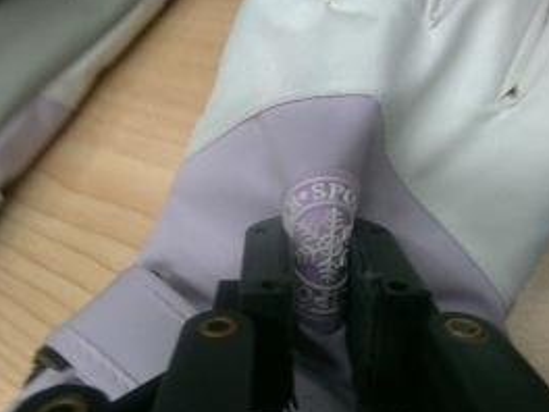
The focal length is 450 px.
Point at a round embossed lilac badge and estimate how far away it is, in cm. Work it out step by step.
Pixel: (323, 196)
Edges: (306, 326), (324, 175)
Apparent size = √((324 − 306)² + (326 − 175)²) = 152 px
True size ≈ 3.1 cm
Depth = focal length × true size ÷ apparent size = 450 × 3.1 ÷ 152 = 9.2 cm
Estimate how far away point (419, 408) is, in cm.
7.3
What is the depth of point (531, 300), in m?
0.119
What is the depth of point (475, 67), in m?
0.105
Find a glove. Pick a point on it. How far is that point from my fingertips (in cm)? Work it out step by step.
Where the fingertips would meet: pixel (305, 271), depth ≈ 11.2 cm
Glove: pixel (412, 109), depth ≈ 10.1 cm
Forward = object depth − fingertip depth = 10.1 − 11.2 = -1.1 cm
Right of the fingertips ≈ 2.3 cm
Down from the fingertips ≈ -3.7 cm
Straight-line distance = √(forward² + right² + down²) = √((-1.1)² + 2.3² + (-3.7)²) = 4.5 cm
